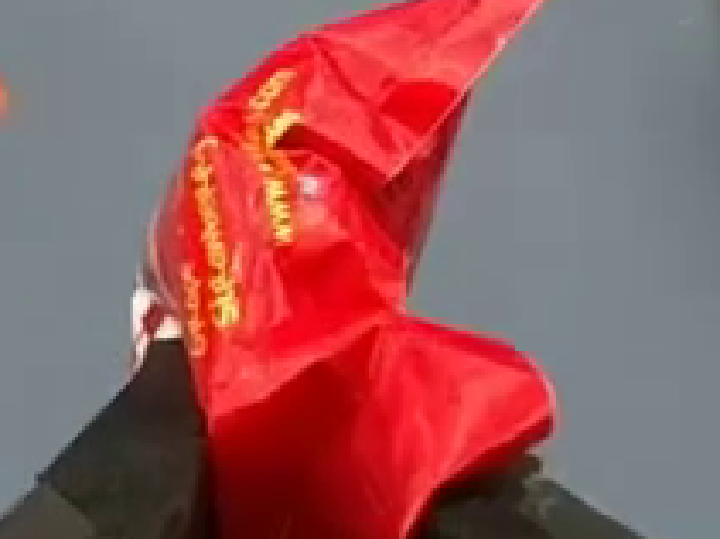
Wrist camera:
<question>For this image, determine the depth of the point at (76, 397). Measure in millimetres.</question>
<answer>295 mm</answer>
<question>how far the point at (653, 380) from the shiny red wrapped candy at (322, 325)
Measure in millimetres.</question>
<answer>276 mm</answer>
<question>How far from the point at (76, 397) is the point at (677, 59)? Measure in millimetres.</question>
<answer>226 mm</answer>
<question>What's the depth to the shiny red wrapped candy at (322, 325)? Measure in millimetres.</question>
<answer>83 mm</answer>
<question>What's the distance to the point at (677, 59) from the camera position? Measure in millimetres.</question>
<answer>386 mm</answer>
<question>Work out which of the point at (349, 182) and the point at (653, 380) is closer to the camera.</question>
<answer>The point at (349, 182)</answer>
